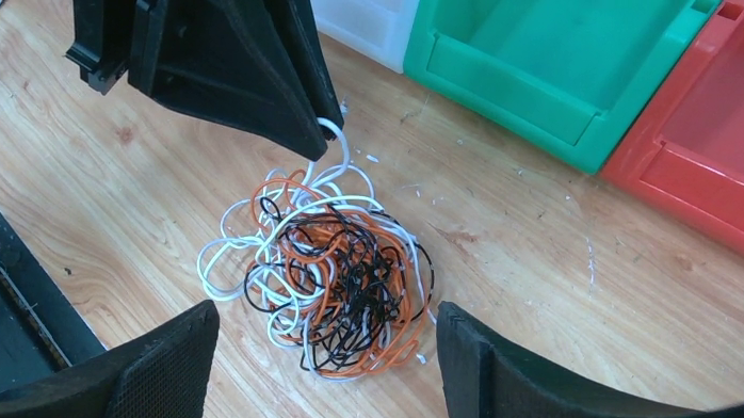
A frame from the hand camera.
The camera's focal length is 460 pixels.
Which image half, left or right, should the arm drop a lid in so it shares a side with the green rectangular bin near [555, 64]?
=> Right.
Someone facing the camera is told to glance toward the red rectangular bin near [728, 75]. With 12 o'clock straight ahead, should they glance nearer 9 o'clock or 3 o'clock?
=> 9 o'clock.
